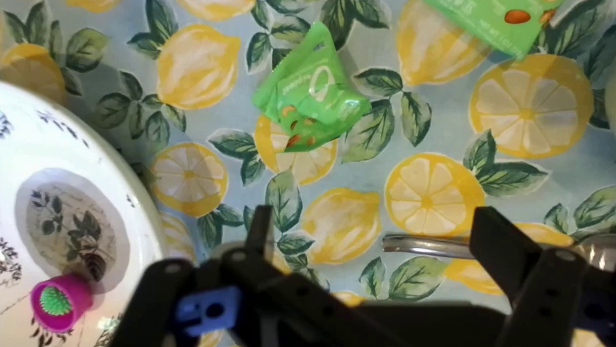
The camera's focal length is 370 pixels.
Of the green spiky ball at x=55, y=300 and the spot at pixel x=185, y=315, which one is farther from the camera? the green spiky ball at x=55, y=300
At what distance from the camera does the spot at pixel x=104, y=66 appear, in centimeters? 34.6 centimeters
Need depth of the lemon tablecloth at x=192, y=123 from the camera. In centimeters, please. 33.9 centimeters
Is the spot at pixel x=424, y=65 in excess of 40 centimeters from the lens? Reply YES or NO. NO
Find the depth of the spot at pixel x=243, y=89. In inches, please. 12.6 inches
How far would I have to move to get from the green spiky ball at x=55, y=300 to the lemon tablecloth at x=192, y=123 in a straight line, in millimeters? 247 millimeters
